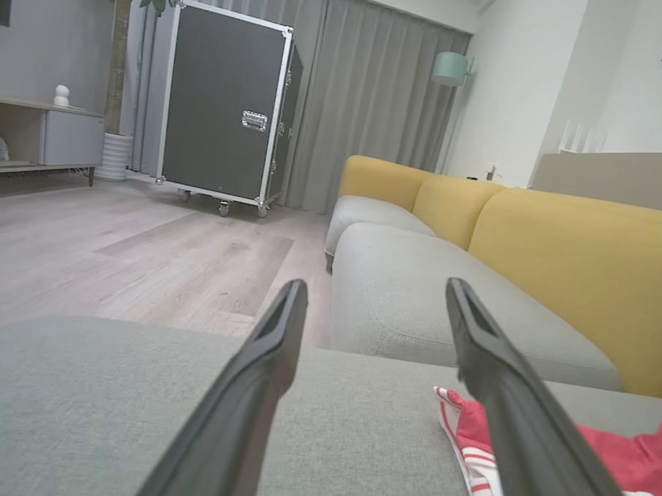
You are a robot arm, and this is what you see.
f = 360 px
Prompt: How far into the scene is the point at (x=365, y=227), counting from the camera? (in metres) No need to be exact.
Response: Maybe 1.49 metres.

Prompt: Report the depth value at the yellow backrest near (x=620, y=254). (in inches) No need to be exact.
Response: 31 inches from the camera.

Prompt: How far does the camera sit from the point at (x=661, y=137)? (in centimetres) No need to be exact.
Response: Depth: 131 centimetres.

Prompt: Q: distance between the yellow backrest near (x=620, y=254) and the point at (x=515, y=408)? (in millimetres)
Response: Somewhere around 978 millimetres.

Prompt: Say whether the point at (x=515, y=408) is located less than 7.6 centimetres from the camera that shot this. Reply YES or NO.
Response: YES

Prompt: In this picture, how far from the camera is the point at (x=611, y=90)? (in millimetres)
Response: Depth: 1662 millimetres.

